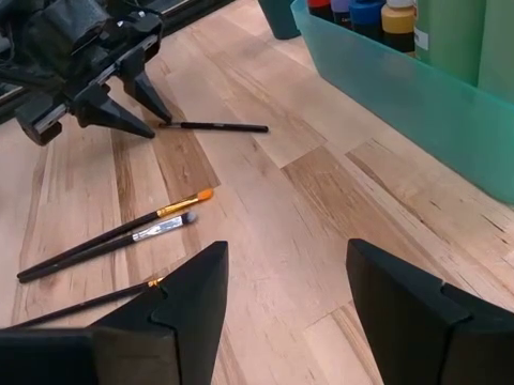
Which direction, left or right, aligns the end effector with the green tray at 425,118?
right
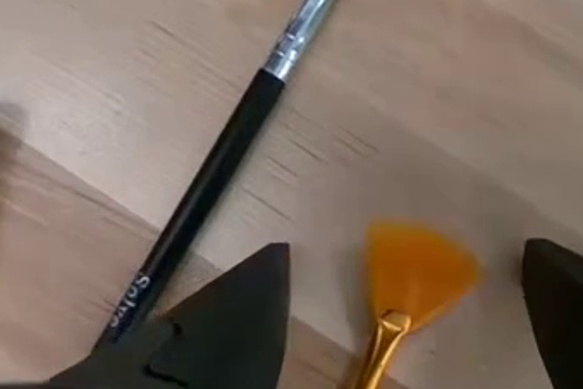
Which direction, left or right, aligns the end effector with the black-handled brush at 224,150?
left
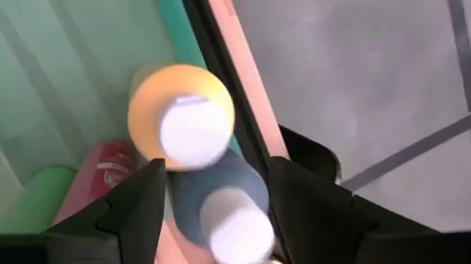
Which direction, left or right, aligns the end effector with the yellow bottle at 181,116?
left
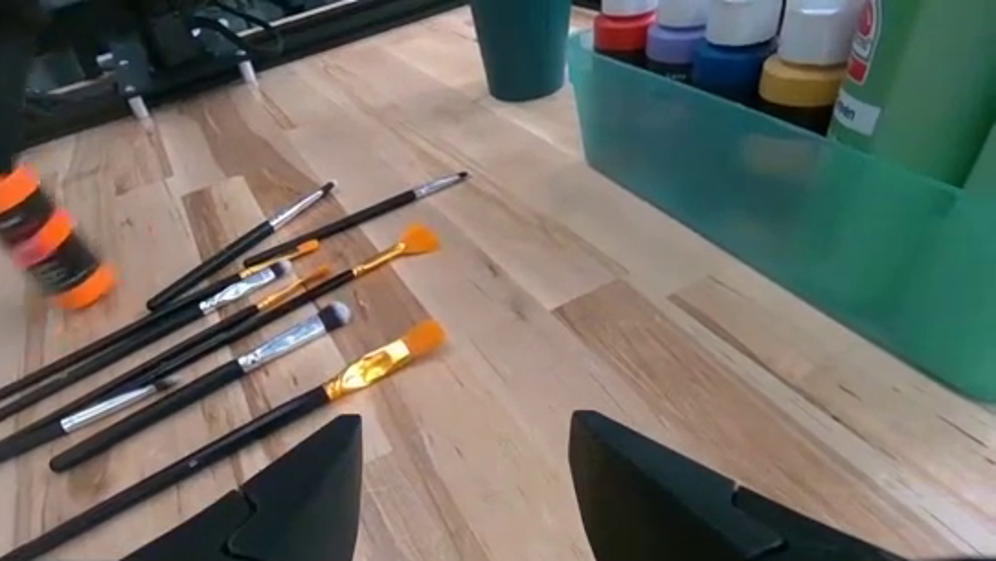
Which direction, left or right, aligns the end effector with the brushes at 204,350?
left
